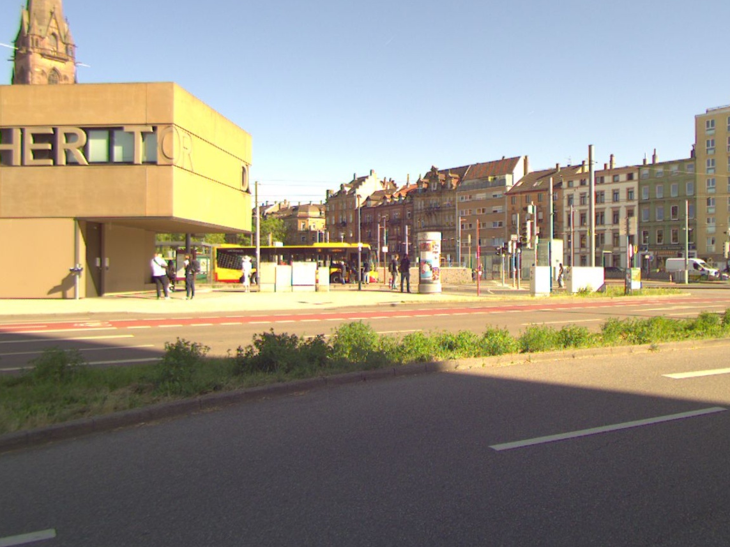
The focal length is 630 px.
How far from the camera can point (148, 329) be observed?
1316 centimetres

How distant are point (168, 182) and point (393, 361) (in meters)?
17.2

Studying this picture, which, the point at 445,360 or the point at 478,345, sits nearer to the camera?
the point at 445,360

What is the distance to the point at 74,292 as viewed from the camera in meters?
23.2

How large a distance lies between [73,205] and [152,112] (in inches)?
171

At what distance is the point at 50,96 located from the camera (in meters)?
23.4

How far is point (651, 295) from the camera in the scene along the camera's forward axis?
24307 mm

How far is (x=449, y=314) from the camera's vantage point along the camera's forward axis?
54.7ft

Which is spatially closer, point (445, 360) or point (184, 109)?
point (445, 360)

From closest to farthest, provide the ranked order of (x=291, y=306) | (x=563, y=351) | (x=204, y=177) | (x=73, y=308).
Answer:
1. (x=563, y=351)
2. (x=73, y=308)
3. (x=291, y=306)
4. (x=204, y=177)

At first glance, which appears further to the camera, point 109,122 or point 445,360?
point 109,122

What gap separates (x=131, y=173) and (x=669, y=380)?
20245 mm

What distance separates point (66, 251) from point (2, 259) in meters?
2.38

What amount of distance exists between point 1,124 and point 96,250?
5357mm

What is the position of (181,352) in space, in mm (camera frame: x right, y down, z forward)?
(-2330, 957, 8265)

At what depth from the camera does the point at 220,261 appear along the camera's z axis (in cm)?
4744

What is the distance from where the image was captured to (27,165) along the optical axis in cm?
2360

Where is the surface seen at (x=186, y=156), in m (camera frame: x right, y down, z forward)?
(-6.75, -4.29, 24.45)

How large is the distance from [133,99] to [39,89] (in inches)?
137

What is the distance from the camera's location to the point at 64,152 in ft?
77.6

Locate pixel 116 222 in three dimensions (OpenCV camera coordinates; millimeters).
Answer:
(-10032, -2007, 26327)

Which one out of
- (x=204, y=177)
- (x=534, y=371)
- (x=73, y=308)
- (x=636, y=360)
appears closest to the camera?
(x=534, y=371)

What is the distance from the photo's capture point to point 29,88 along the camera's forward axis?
23507 millimetres
